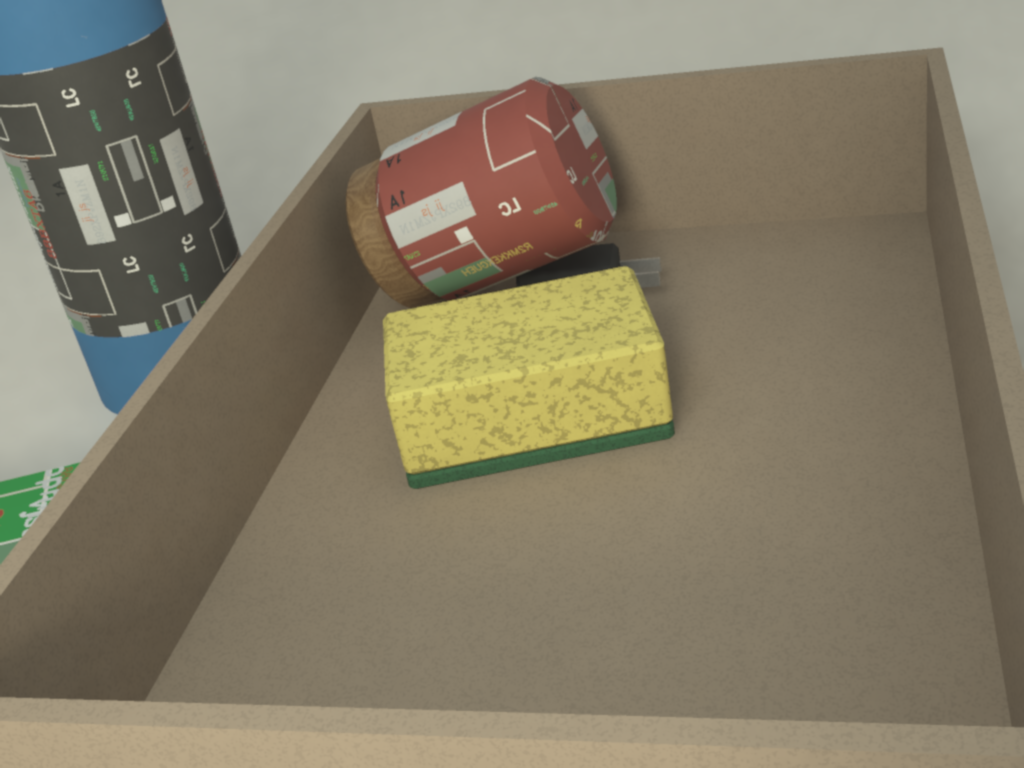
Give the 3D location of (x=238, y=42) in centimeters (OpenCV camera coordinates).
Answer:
(-21.6, -27.0, 101.4)

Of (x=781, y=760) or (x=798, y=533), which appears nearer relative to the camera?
(x=781, y=760)

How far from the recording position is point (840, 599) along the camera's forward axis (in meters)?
0.375

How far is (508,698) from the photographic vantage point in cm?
36.4

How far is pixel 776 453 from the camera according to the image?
17.30 inches

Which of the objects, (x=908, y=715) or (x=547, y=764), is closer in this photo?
(x=547, y=764)

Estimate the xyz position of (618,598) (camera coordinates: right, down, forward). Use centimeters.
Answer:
(3.2, 6.5, 39.1)

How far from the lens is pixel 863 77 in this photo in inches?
21.40

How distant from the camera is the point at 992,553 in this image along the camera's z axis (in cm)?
35.6

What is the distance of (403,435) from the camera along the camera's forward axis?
44.4 centimetres

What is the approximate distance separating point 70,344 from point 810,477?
363 mm

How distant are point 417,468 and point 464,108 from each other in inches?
8.12

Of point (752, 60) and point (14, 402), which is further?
point (752, 60)

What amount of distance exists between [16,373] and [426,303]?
0.659 ft

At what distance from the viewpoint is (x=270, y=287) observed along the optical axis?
484 millimetres

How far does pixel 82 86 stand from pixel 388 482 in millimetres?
181

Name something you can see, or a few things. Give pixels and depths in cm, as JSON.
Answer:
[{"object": "jar", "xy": [482, 196], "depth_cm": 49.5}]

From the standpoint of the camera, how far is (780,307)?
1.711ft
